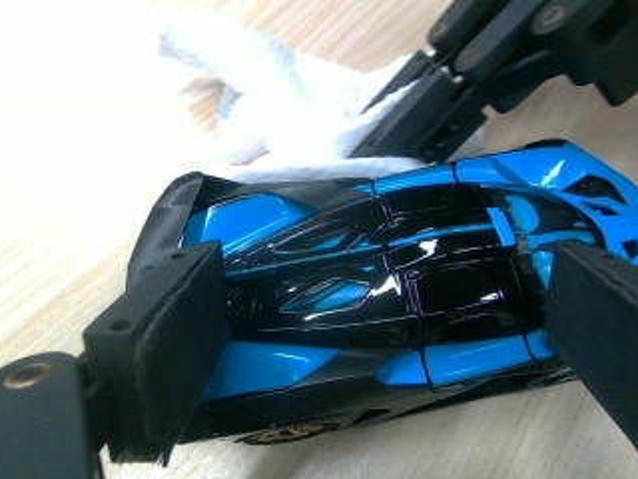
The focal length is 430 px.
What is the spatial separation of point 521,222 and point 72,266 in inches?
5.34

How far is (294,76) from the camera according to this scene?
0.514ft

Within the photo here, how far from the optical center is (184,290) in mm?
70

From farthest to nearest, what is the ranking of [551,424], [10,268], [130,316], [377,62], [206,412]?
[377,62], [10,268], [551,424], [206,412], [130,316]

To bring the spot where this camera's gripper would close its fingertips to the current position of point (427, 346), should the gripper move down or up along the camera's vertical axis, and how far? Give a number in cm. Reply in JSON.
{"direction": "down", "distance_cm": 1.7}

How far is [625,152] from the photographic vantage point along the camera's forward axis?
6.12 inches

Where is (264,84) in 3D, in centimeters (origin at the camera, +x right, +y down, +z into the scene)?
(-1.9, -5.4, 15.2)

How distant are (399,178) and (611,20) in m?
0.060

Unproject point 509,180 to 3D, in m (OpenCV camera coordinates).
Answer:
(0.053, -0.016, 0.116)

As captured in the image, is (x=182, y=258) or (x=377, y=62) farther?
(x=377, y=62)

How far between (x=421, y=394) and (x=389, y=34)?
17.0 cm

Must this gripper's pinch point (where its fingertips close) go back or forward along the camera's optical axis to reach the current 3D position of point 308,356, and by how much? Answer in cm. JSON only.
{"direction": "back", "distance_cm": 1.7}

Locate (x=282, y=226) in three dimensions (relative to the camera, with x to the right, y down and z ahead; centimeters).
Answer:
(-0.9, -0.3, 11.0)

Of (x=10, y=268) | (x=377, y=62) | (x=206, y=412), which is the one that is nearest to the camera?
(x=206, y=412)

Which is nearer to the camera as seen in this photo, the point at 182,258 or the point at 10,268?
the point at 182,258

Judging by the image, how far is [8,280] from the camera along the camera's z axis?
5.58 inches

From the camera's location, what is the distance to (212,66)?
0.501ft

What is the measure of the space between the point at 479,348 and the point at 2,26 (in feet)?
0.869

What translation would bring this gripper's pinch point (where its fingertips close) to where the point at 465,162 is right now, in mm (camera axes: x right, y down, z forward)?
(25, -28, 10)

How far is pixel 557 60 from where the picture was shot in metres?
0.099

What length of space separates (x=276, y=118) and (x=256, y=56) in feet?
0.075

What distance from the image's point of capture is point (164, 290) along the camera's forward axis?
68 mm

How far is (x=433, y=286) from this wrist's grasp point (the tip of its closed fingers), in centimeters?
1.8

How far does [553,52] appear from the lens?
0.320 ft

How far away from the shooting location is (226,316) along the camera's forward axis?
3.47 inches
